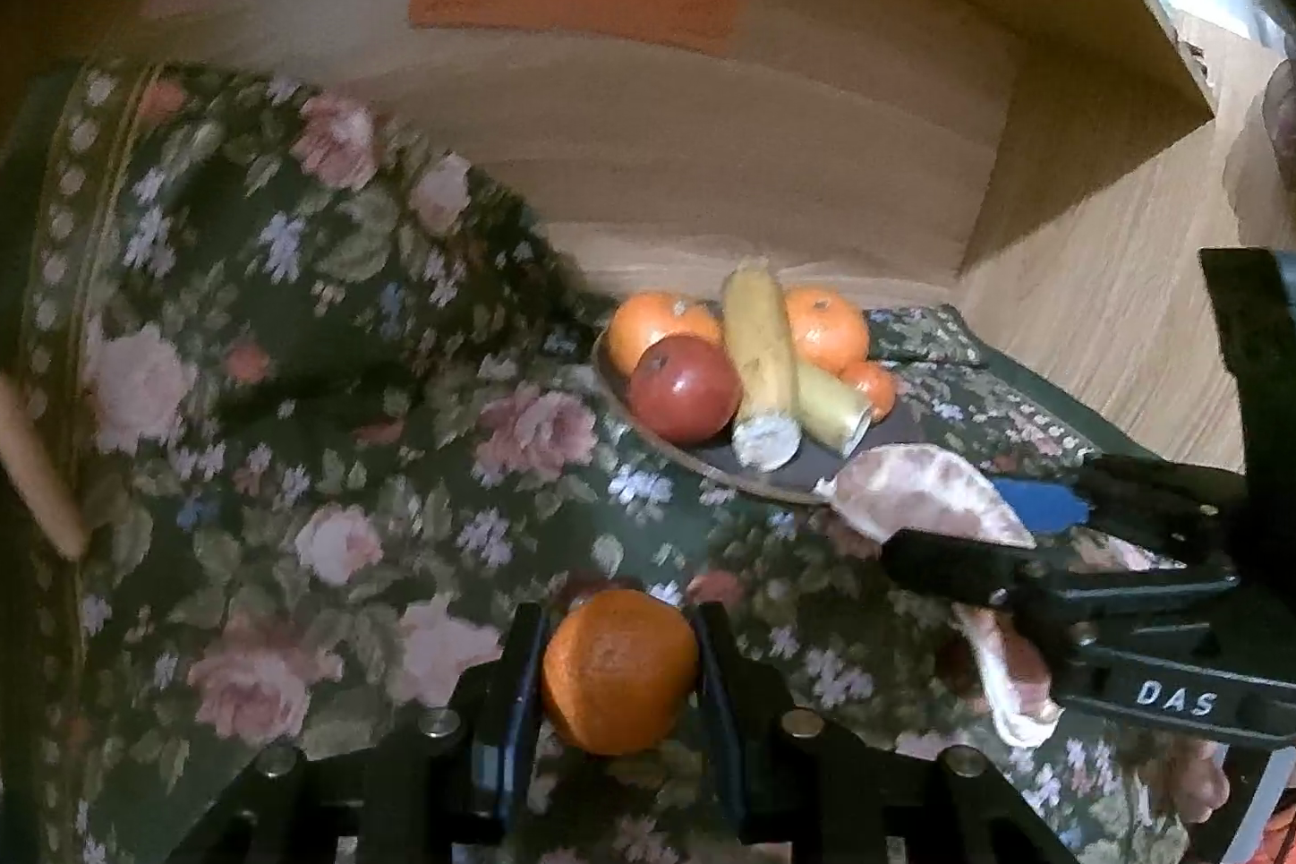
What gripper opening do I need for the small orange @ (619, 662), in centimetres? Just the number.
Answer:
2.7
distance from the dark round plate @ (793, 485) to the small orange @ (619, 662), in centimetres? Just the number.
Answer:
18.0
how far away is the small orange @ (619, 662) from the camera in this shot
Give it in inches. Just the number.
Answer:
3.7
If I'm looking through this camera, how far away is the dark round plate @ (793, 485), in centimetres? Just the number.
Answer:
25.2
